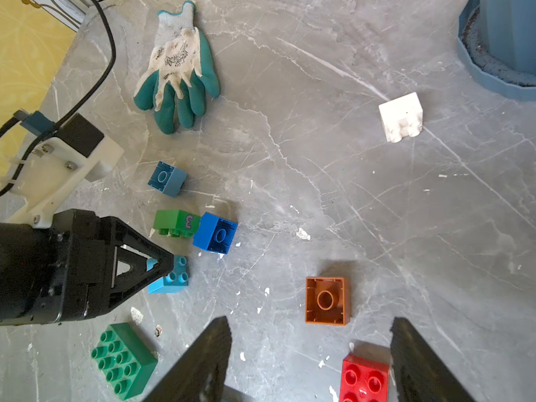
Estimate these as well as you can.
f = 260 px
Prompt: Imagine a barrier running down the right edge of the frame. Which would be nearer to it sideways, the small green brick at (125, 360) or the blue brick at (213, 236)?
Response: the blue brick

Prompt: Would lifting the small green brick at (125, 360) straight up in the picture leave it on the right side of the image?
Response: no

